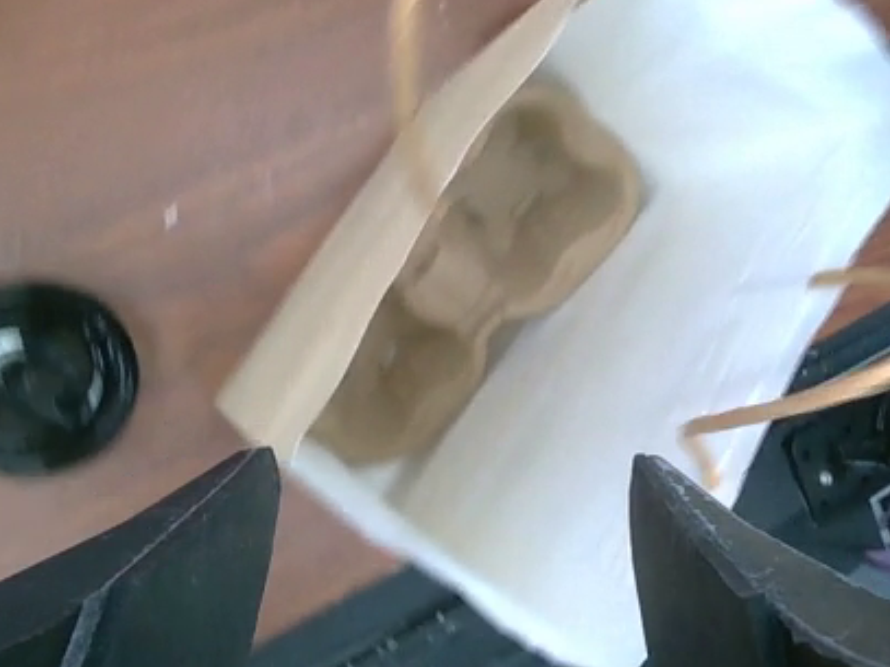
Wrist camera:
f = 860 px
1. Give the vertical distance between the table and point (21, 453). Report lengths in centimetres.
Relative to the table, the height of point (21, 453) is 4.7 centimetres.
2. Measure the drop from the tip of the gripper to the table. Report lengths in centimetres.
To bring its tips level with the table, the hand must descend 33.3 centimetres.
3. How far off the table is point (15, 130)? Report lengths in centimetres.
Measured up from the table, point (15, 130) is at 0.0 centimetres.
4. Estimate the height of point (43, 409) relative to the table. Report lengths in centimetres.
Measured up from the table, point (43, 409) is at 3.6 centimetres.
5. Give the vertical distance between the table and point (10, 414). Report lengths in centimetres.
Point (10, 414) is 4.1 centimetres above the table.
